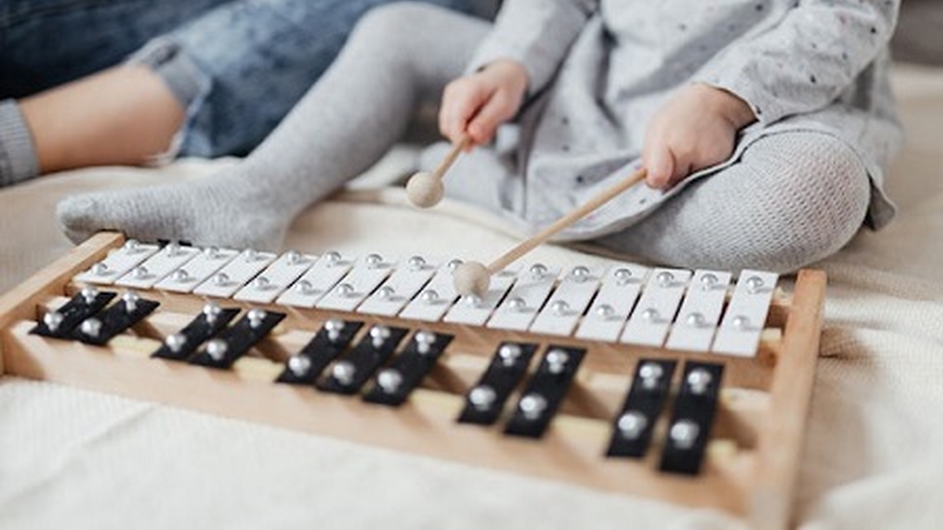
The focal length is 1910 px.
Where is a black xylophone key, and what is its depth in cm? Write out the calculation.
Position in the image: (691, 417)
Edges: (676, 472), (708, 362)
Size in pixels = sqrt((708 - 676)^2 + (472 - 362)^2) = 115 px
Physical size ≈ 5.7 cm
Depth = focal length * physical size / size in pixels = 1910 * 5.7 / 115 = 94.7 cm
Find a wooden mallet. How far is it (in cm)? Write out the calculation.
Position in the image: (483, 272)
Edges: (457, 289), (645, 171)
Size in pixels = sqrt((645 - 457)^2 + (289 - 171)^2) = 222 px
Physical size ≈ 12.3 cm
Depth = focal length * physical size / size in pixels = 1910 * 12.3 / 222 = 105.8 cm
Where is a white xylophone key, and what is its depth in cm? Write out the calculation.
Position in the image: (196, 270)
Edges: (158, 289), (236, 251)
Size in pixels = sqrt((236 - 158)^2 + (289 - 251)^2) = 87 px
Physical size ≈ 5.1 cm
Depth = focal length * physical size / size in pixels = 1910 * 5.1 / 87 = 112.0 cm
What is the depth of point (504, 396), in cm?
99.3
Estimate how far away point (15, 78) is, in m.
1.45
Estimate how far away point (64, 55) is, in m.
1.46
